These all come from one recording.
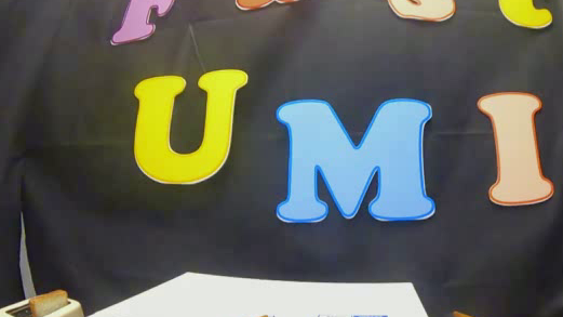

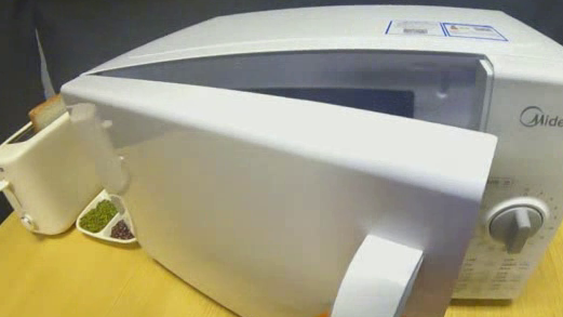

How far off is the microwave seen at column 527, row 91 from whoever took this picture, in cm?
It's about 14.4 centimeters away.
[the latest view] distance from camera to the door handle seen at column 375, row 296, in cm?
It's about 9.9 centimeters away.
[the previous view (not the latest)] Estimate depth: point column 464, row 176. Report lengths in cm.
I'd say 67.9 centimeters.
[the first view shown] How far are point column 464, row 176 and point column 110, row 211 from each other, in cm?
Approximately 87.1 centimeters.
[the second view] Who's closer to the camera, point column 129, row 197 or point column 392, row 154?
It's point column 392, row 154.
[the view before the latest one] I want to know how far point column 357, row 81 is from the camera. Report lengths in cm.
About 77.9 centimeters.
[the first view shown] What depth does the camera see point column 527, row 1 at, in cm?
The camera is 70.7 centimeters from point column 527, row 1.
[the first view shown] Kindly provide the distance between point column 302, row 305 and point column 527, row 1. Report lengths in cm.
Looks like 100.1 centimeters.
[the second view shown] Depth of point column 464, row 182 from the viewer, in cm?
Estimated at 8.6 centimeters.
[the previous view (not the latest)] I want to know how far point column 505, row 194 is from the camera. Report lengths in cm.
About 64.1 centimeters.
